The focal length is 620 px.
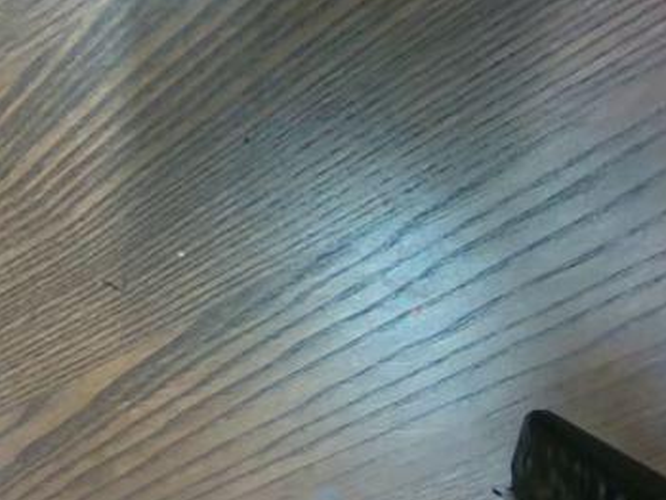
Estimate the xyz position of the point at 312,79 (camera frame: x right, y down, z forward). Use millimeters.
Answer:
(-6, -44, 160)

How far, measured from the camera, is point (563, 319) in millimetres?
204

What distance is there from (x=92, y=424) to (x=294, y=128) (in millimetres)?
142

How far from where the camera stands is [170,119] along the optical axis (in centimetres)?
16.4

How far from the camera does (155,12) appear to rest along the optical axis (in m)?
0.148

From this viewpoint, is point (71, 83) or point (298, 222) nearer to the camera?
point (71, 83)

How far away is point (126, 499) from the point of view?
0.252m

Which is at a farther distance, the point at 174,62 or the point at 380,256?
the point at 380,256

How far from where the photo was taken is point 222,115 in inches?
6.46

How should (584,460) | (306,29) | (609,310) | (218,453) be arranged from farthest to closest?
(218,453)
(609,310)
(306,29)
(584,460)

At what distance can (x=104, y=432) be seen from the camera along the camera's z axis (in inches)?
9.09

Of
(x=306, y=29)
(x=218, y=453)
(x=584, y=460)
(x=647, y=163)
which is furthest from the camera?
(x=218, y=453)

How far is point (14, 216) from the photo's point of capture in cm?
17.9

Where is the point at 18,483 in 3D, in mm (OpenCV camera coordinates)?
(-132, 98, 247)

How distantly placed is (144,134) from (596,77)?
11.8 centimetres

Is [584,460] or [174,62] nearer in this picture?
[584,460]

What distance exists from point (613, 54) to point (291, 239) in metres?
0.096

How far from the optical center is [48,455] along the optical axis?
0.780 ft

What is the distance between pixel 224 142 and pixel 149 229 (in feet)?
0.124

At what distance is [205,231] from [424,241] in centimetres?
6.5

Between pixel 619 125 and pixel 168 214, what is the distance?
124 millimetres

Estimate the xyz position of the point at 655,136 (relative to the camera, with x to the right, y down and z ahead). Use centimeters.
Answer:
(8.2, -3.0, 17.2)

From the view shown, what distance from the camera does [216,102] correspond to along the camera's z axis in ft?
0.531
